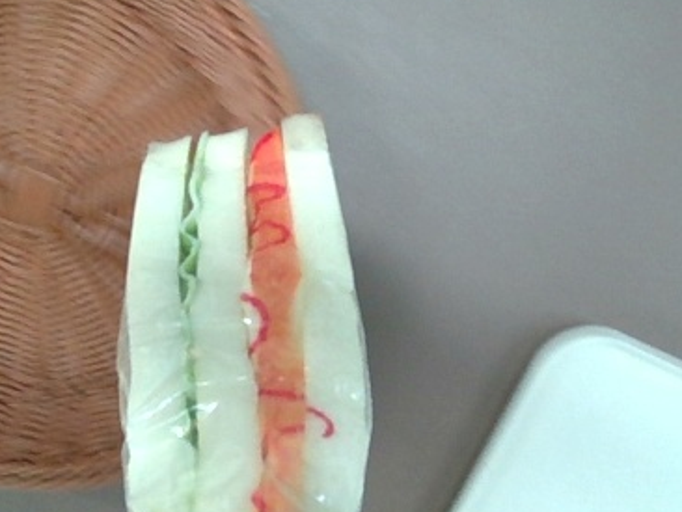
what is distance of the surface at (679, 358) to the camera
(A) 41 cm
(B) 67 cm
(A) 41 cm

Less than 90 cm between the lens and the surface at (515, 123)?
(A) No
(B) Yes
(B) Yes

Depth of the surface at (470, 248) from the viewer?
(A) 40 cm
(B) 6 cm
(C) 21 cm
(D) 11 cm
(A) 40 cm

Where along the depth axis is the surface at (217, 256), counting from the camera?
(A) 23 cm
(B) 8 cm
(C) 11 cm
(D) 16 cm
(D) 16 cm

